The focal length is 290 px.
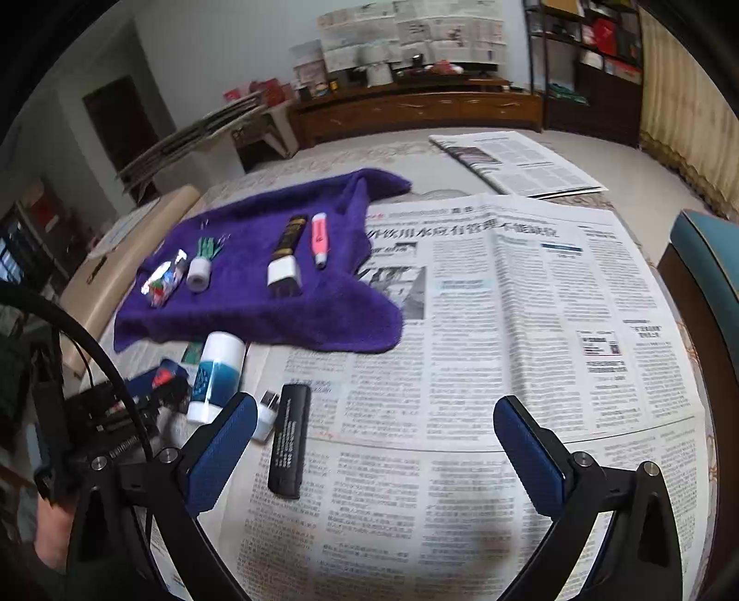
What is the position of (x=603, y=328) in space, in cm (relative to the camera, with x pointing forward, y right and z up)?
(17.3, 18.2, -1.0)

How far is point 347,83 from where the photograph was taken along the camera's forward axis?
5.106 ft

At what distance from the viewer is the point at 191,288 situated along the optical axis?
0.290 m

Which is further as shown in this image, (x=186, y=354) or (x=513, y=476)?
(x=186, y=354)

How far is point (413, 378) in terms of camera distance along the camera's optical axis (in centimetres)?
18.9

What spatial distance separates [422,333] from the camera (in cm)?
20.9

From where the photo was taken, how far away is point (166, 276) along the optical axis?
0.982 ft

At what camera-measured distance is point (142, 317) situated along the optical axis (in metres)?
0.246

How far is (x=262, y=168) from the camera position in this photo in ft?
6.077

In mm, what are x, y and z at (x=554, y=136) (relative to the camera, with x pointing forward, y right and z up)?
(1432, 1285, 1284)

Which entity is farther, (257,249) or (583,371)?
(257,249)

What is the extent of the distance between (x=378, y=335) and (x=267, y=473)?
0.420 ft

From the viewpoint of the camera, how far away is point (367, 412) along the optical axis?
18.1 centimetres

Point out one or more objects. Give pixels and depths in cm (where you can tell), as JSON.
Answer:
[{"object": "black stick", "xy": [290, 441], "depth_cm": 16.5}, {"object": "blue chair", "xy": [706, 263]}, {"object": "folded newspaper", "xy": [513, 162], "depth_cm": 35.6}]

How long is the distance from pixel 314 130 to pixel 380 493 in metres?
2.233

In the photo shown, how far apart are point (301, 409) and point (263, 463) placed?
0.050 meters

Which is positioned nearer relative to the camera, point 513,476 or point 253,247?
point 513,476
